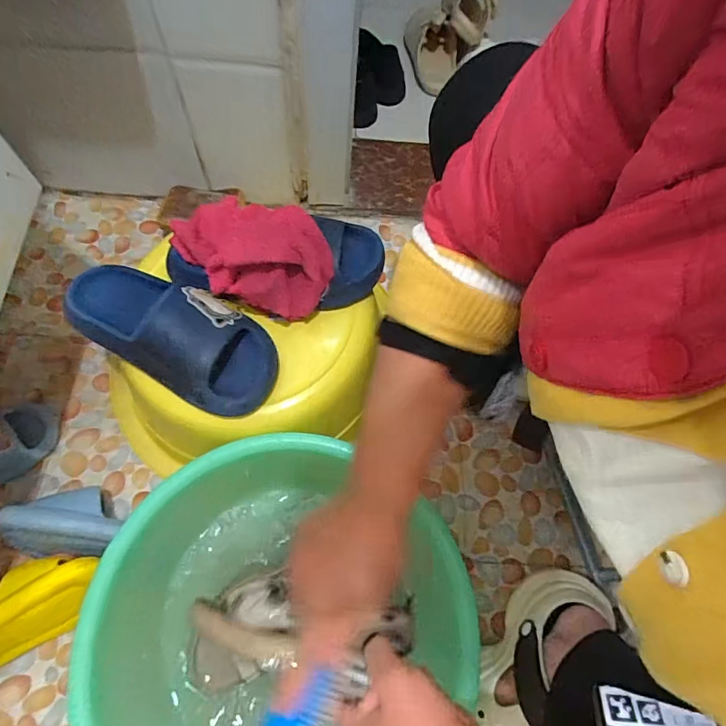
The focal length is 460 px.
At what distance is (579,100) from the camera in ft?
0.65

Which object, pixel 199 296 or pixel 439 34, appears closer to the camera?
pixel 199 296

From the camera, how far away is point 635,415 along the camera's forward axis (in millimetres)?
205

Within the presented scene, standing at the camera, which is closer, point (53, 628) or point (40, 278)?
point (53, 628)

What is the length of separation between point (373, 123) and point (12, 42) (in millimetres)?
605

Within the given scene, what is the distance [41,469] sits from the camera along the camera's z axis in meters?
0.67

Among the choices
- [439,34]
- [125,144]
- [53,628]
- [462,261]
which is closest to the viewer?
[462,261]

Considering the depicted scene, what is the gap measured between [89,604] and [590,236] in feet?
1.96

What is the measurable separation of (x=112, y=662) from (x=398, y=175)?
2.794 ft

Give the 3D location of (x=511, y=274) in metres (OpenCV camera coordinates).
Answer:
(0.098, -0.060, 0.303)

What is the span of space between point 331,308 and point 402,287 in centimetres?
27.1

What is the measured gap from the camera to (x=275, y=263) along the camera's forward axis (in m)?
0.51

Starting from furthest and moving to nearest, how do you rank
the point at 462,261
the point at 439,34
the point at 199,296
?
the point at 439,34 → the point at 199,296 → the point at 462,261

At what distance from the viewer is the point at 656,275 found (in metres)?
0.18

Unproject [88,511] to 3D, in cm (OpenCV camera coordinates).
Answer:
(-33.8, 18.0, 58.5)

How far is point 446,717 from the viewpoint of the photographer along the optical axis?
34.1 centimetres

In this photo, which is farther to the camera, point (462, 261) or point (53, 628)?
point (53, 628)

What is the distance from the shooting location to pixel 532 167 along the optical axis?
231 mm

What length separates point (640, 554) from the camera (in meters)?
0.24

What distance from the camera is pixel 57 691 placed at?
0.59m

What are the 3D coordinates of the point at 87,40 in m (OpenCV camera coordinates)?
(-0.341, -0.400, 0.544)

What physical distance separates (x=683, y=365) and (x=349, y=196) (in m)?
0.74

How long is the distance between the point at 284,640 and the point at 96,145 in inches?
29.77
